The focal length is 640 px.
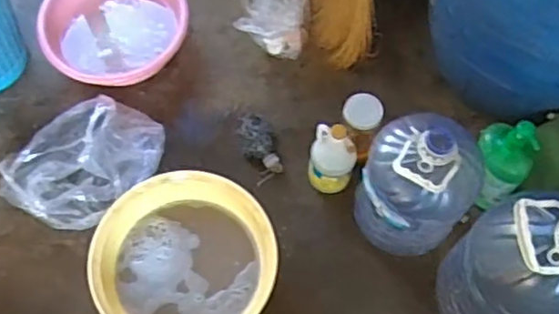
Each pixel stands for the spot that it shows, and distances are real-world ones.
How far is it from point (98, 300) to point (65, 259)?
0.166 m

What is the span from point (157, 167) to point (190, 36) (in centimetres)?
33.6

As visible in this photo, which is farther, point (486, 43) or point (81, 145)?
point (81, 145)

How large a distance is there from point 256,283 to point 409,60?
0.618 meters

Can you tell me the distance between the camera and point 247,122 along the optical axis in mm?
1300

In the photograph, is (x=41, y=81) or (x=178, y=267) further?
(x=41, y=81)

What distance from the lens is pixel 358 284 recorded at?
123.0 cm

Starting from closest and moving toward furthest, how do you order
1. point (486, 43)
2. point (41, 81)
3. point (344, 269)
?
1. point (486, 43)
2. point (344, 269)
3. point (41, 81)

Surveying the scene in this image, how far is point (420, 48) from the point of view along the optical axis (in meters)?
1.422

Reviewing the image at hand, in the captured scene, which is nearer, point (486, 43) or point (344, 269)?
point (486, 43)

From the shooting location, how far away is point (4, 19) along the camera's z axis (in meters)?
1.277

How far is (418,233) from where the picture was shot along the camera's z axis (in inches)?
43.60

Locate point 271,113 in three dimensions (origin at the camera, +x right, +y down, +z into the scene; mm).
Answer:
(-17, -93, 1360)

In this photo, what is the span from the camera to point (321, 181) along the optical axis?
124.5 cm

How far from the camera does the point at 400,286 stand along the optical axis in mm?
1224

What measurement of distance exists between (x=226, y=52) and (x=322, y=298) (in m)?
0.581

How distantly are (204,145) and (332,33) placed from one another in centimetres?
37.9

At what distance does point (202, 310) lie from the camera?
1.156 meters

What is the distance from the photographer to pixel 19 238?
4.117 ft

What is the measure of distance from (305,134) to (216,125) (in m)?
0.190

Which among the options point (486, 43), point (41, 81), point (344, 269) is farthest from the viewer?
point (41, 81)

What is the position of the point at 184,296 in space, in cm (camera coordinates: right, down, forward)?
(-17.5, 25.6, 116.4)

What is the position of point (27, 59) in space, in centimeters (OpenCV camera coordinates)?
(-55.6, -21.5, 139.9)
